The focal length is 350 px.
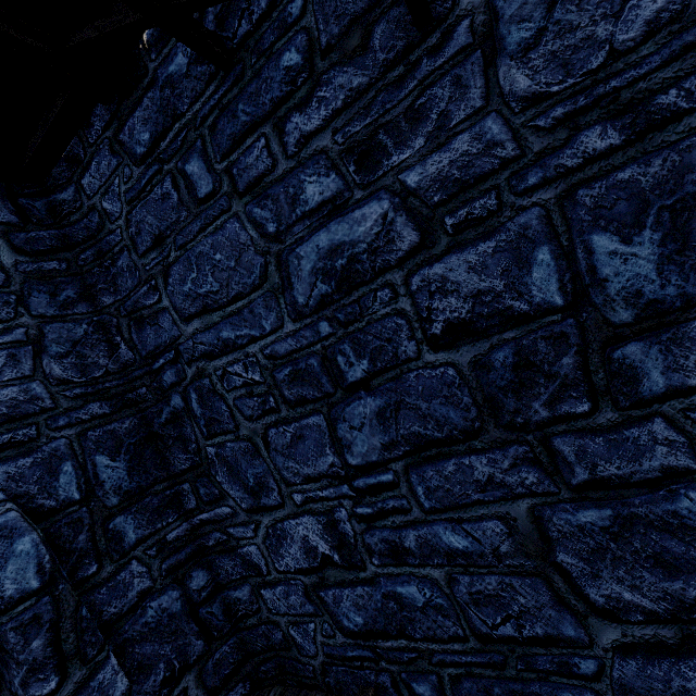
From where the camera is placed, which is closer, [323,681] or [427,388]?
[427,388]

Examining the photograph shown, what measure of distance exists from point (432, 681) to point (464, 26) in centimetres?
466

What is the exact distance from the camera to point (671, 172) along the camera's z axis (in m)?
1.68

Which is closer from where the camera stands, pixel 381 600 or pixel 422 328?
pixel 422 328

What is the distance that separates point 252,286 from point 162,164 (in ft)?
4.67

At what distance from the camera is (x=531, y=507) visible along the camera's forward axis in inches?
89.5

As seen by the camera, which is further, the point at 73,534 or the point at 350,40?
the point at 73,534

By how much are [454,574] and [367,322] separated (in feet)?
6.57

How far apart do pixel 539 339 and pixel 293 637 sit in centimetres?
377

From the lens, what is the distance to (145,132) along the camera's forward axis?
10.3 feet

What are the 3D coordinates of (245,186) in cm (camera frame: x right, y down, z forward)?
(-82, -129, 277)

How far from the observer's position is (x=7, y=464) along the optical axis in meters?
2.85

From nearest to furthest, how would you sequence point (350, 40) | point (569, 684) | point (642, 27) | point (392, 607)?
point (642, 27) → point (350, 40) → point (569, 684) → point (392, 607)

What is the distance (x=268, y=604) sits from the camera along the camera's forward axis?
363cm

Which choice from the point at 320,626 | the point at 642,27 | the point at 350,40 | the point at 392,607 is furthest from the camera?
the point at 320,626

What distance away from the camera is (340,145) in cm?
237

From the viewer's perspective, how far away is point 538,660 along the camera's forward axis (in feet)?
8.04

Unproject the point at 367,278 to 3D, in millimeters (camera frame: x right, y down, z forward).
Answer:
(135, -490, 2469)

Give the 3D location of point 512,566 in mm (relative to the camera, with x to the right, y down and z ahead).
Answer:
(1137, 1505, 2402)

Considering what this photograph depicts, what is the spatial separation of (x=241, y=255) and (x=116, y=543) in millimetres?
2924

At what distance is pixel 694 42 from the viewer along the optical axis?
1.57 metres

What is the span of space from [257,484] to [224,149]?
2.96 m

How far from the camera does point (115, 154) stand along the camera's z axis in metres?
3.35
